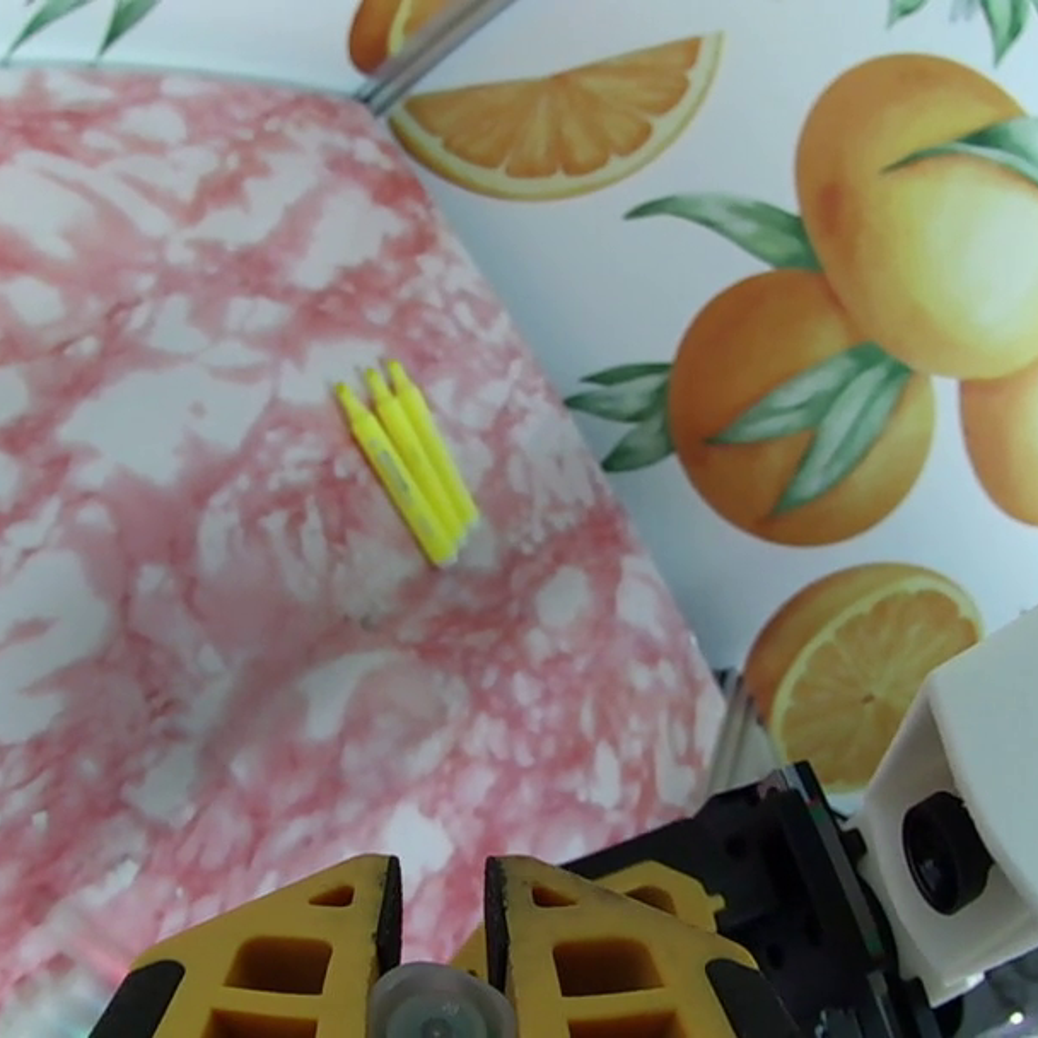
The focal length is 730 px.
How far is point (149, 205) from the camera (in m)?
0.36
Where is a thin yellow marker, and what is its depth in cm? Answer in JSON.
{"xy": [390, 412], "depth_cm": 43.1}
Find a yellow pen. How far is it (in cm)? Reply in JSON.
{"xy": [405, 495], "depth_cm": 41.1}
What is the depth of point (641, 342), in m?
0.66
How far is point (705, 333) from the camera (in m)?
0.62
